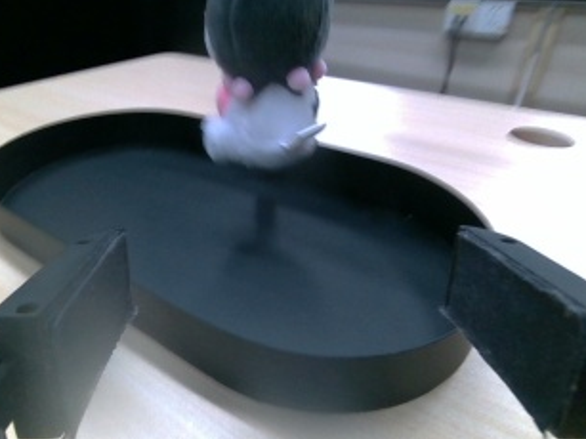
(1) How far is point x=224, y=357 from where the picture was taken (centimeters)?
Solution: 14.1 centimeters, roughly.
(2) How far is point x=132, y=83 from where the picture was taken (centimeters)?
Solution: 50.0 centimeters, roughly.
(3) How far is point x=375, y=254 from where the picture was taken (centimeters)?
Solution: 21.6 centimeters, roughly.
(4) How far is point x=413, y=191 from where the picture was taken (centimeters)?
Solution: 23.5 centimeters, roughly.
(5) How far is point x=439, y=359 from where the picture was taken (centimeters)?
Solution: 14.4 centimeters, roughly.
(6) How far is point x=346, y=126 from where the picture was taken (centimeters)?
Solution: 39.6 centimeters, roughly.
